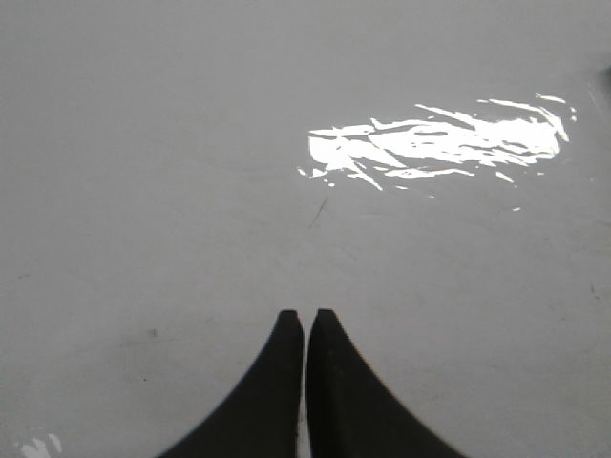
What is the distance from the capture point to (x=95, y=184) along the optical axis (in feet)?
0.74

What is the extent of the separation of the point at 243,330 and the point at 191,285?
31mm

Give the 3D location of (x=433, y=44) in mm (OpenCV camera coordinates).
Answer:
(69, -89, 254)

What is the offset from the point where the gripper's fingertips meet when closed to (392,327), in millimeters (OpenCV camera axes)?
(37, 17, 85)

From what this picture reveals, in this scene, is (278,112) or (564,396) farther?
(278,112)

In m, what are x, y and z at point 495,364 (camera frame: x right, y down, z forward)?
(0.077, 0.063, 0.195)

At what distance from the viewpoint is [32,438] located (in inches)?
7.32

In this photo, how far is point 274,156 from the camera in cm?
23.2

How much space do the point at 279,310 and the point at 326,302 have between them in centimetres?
2.1

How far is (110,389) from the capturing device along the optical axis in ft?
0.63

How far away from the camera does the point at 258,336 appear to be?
0.656ft

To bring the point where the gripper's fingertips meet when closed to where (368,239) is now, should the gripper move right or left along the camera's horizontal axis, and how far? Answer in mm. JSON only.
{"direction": "right", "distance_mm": 29}

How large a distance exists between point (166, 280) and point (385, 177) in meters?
0.11

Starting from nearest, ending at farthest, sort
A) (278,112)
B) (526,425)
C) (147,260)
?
(526,425)
(147,260)
(278,112)

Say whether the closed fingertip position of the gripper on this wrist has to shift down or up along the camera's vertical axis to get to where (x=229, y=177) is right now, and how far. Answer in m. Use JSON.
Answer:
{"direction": "up", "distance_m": 0.048}

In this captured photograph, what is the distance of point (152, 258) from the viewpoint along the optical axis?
0.21 metres

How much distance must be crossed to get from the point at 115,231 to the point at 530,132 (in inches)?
8.06

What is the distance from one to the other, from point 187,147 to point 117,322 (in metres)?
0.09

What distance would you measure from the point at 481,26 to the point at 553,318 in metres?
0.16

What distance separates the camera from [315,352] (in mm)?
94

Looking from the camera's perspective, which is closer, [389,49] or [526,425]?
[526,425]

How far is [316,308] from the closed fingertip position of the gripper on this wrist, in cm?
8.9

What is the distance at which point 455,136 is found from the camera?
234 mm

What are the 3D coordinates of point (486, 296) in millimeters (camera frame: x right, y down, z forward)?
(78, 37, 205)

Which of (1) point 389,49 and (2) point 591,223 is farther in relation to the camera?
(1) point 389,49

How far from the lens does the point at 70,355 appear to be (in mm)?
197

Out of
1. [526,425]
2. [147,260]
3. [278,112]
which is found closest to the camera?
[526,425]
